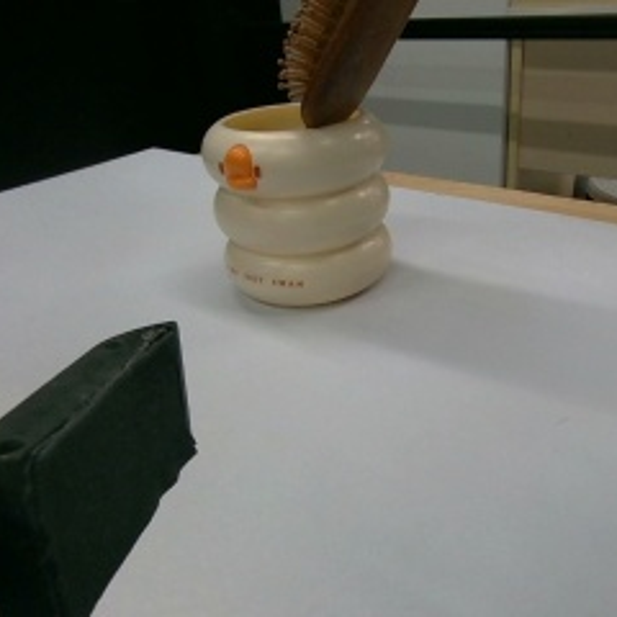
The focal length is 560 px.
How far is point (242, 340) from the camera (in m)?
0.298
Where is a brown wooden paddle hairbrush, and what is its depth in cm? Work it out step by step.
Position in the image: (345, 32)
Opposite edges: (292, 29), (377, 71)
Size in pixels = sqrt((377 - 292)^2 + (71 - 29)^2) = 95 px
Real size ≈ 4.6 cm
Depth = focal length * real size / size in pixels = 560 * 4.6 / 95 = 27.1 cm
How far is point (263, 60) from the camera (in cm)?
148.7
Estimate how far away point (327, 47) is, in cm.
25.3
